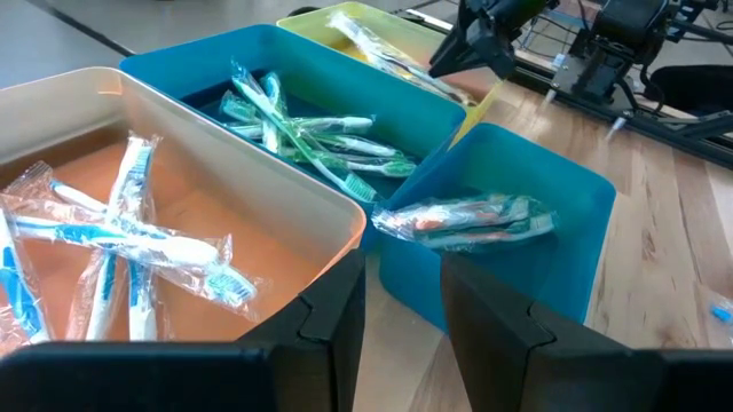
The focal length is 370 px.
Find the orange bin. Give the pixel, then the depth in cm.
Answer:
(229, 172), 27.2 cm

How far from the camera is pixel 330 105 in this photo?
0.418 m

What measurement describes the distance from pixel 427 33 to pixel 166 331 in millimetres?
485

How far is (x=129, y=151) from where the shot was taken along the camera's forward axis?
263 mm

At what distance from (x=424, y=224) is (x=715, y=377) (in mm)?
187

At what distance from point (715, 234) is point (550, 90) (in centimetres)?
29.3

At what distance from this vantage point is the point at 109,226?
0.224 metres

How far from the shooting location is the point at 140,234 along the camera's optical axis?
221 mm

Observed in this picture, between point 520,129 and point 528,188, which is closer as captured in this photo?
point 528,188

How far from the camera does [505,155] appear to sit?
0.341 metres

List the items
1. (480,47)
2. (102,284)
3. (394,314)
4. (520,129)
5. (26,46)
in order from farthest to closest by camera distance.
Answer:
(26,46) > (520,129) > (480,47) > (394,314) > (102,284)

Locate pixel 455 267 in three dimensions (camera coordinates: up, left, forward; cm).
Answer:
(-1.4, -2.1, 9.2)

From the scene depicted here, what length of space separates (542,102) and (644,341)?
1.327 ft

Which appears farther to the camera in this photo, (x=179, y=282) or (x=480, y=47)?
(x=480, y=47)

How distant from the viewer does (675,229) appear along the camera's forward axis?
0.387 metres

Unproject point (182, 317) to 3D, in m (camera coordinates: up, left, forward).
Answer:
(-0.066, 0.113, 0.223)

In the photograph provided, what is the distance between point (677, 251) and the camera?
36.1 centimetres

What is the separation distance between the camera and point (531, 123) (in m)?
0.515
